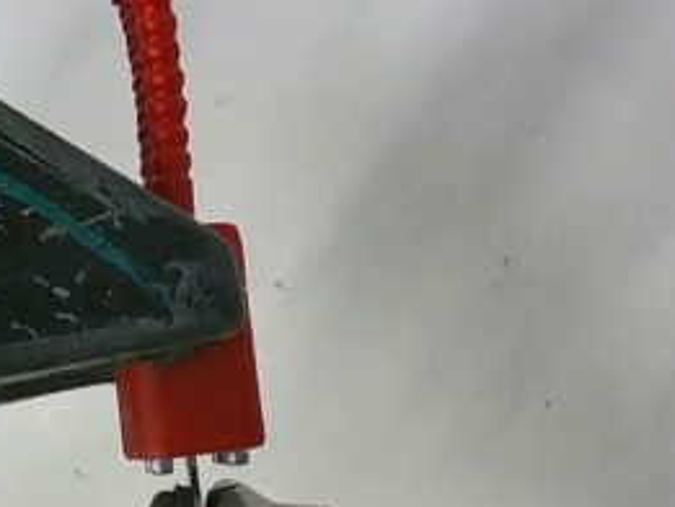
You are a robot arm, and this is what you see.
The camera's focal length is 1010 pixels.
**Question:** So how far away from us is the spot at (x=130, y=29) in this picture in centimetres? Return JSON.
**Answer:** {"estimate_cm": 13.8}

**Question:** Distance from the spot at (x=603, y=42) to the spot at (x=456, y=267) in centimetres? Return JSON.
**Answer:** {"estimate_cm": 5.9}

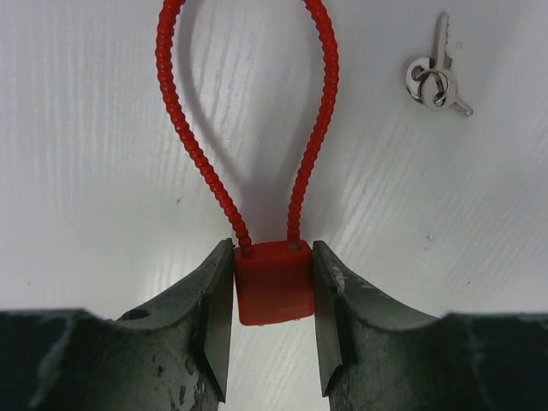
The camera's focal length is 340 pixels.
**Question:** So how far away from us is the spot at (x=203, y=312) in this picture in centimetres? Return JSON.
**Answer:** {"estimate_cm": 8.0}

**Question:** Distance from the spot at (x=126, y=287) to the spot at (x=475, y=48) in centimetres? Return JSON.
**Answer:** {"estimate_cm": 19.0}

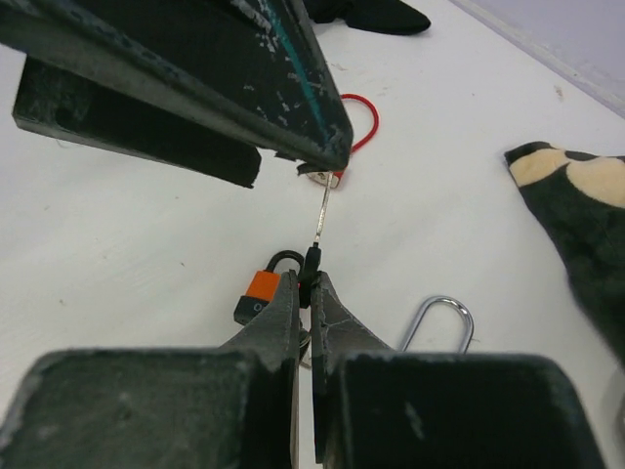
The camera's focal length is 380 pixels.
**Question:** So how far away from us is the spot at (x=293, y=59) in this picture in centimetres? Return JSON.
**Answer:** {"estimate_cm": 8.6}

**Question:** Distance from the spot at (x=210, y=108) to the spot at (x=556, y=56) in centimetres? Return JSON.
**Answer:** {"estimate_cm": 61.4}

